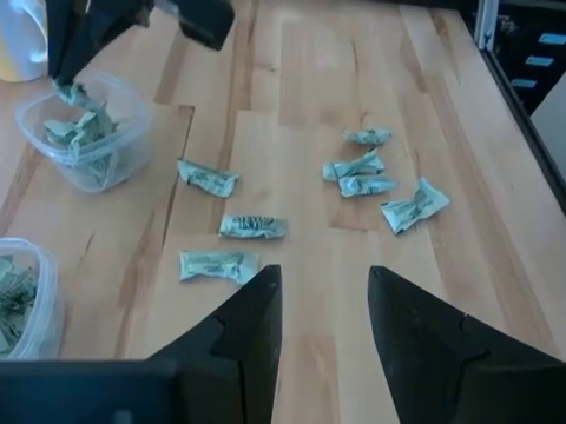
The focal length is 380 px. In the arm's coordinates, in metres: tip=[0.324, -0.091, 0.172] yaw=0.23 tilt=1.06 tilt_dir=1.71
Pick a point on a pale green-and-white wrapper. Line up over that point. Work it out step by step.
Pale green-and-white wrapper: at (405, 211)
Spot straight below the gripper: (269, 417)
Offset right in the image ≈ 0.109 m
Offset up in the image ≈ 0.160 m
Image right, in the arm's axes = (cos(yaw), sin(yaw)) = (cos(0.23), sin(0.23)) = (0.974, 0.228)
Image up, in the arm's axes = (-sin(yaw), cos(yaw)) = (-0.228, 0.974)
Move = offset right * image right + offset up * image up = 0.109 * (0.974, 0.228) + 0.160 * (-0.228, 0.974) = (0.070, 0.181) m
New position = tip + move = (0.324, -0.091) + (0.070, 0.181) = (0.394, 0.090) m
Length of the move = sqrt(0.070^2 + 0.181^2) = 0.194 m
Lined up already (within 0.02 m)? 0.194 >= 0.02, so no
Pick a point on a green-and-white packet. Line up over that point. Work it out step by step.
Green-and-white packet: at (216, 181)
Spot straight below the gripper: (269, 417)
Offset right in the image ≈ -0.054 m
Offset up in the image ≈ 0.178 m
Image right, in the arm's axes = (cos(yaw), sin(yaw)) = (cos(0.23), sin(0.23)) = (0.974, 0.228)
Image up, in the arm's axes = (-sin(yaw), cos(yaw)) = (-0.228, 0.974)
Move = offset right * image right + offset up * image up = -0.054 * (0.974, 0.228) + 0.178 * (-0.228, 0.974) = (-0.093, 0.161) m
New position = tip + move = (0.324, -0.091) + (-0.093, 0.161) = (0.231, 0.070) m
Length of the move = sqrt((-0.093)^2 + 0.161^2) = 0.186 m
Lined up already (within 0.02 m)? 0.186 >= 0.02, so no
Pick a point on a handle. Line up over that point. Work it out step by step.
Handle: at (35, 57)
Spot straight below the gripper: (269, 417)
Offset right in the image ≈ -0.241 m
Offset up in the image ≈ 0.296 m
Image right, in the arm's axes = (cos(yaw), sin(yaw)) = (cos(0.23), sin(0.23)) = (0.974, 0.228)
Image up, in the arm's axes = (-sin(yaw), cos(yaw)) = (-0.228, 0.974)
Move = offset right * image right + offset up * image up = -0.241 * (0.974, 0.228) + 0.296 * (-0.228, 0.974) = (-0.302, 0.233) m
New position = tip + move = (0.324, -0.091) + (-0.302, 0.233) = (0.022, 0.142) m
Length of the move = sqrt((-0.302)^2 + 0.233^2) = 0.381 m
Lined up already (within 0.02 m)? 0.381 >= 0.02, so no
